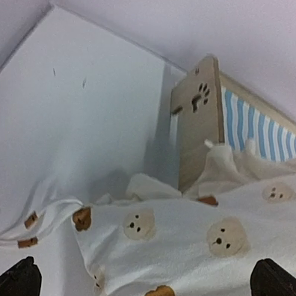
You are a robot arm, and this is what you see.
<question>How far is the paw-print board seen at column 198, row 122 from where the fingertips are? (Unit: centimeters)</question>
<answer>roughly 36.3 cm</answer>
